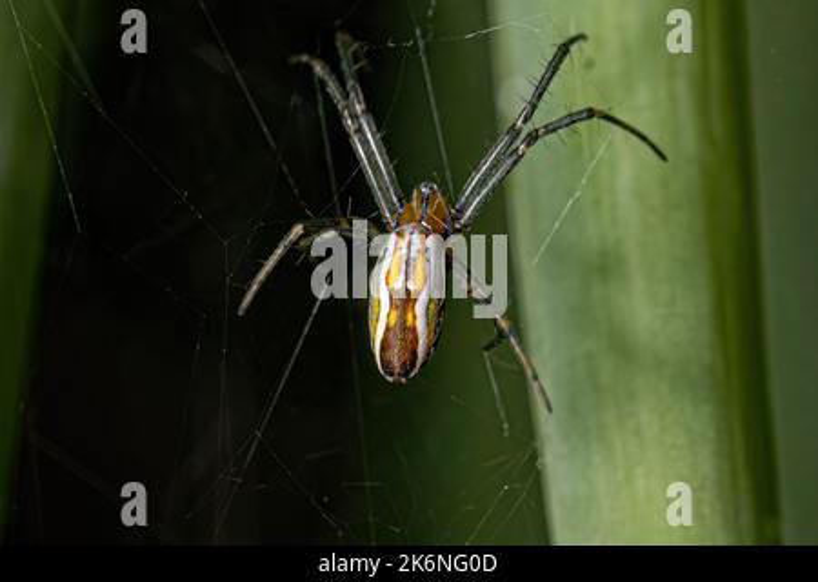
Prompt: Give me the range from the camera to the spider at pixel 424,219. Answer in centimetres. Tell me briefly.
Response: About 8.1 cm from the camera.

Prompt: Depth comparison between the spot at pixel 762,471 and the spot at pixel 300,28: which is farther? Tell me briefly.
Response: The spot at pixel 300,28, it's more distant.

Prompt: How far is the spot at pixel 359,73 from where the picture was taken, in centimetres? Tell me briefly.
Response: It's roughly 8.6 cm from the lens.

Prompt: Checking: how far is the spot at pixel 222,384 from my camera right now, in centimetres? Tell me briefly.
Response: Around 8.4 cm.

